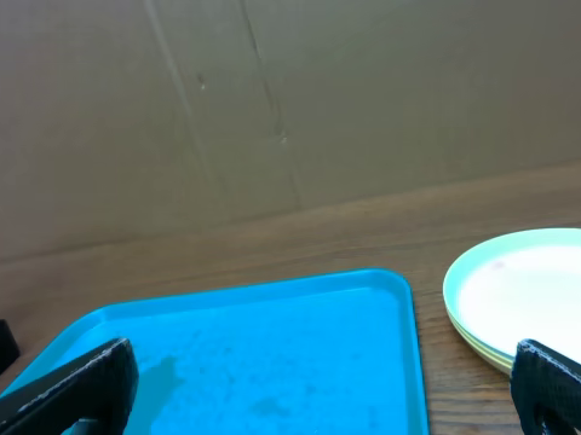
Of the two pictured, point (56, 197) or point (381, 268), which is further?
point (56, 197)

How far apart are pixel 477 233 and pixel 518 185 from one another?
5.13 inches

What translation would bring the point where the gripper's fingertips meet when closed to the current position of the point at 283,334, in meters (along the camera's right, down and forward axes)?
(-0.013, 0.080, 0.292)

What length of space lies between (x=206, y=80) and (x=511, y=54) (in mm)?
431

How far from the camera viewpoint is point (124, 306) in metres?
0.500

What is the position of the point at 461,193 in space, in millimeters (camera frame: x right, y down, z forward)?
(243, -33, 538)

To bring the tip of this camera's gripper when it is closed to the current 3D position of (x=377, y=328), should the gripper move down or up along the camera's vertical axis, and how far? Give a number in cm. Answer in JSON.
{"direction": "down", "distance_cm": 6.7}

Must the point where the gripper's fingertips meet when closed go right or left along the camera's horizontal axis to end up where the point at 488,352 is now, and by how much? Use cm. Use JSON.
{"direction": "right", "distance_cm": 13.5}

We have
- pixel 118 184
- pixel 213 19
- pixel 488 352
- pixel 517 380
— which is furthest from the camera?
pixel 118 184

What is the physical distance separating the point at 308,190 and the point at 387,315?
322 millimetres

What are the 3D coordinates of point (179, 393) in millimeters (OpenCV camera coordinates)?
(-98, 157, 358)

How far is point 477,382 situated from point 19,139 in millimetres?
805

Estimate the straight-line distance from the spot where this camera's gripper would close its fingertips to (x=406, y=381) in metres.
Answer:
0.234

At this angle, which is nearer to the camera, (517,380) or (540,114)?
(517,380)

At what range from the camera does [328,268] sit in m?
0.473

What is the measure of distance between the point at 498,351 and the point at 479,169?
37.4cm

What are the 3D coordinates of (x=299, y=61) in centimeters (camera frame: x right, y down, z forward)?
(1.4, -22.4, 56.1)

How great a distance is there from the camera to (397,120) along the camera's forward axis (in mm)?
564

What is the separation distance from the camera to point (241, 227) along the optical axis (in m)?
0.661

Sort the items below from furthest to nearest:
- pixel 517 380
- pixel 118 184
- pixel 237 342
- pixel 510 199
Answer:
1. pixel 118 184
2. pixel 510 199
3. pixel 237 342
4. pixel 517 380

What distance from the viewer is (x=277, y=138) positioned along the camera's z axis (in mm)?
621

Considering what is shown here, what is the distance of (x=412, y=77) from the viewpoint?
0.533 m

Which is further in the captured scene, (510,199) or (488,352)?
(510,199)

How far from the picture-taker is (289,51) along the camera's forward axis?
1.828ft

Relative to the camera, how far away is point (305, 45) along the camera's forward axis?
0.548 meters

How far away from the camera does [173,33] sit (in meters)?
0.584

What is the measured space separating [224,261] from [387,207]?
250mm
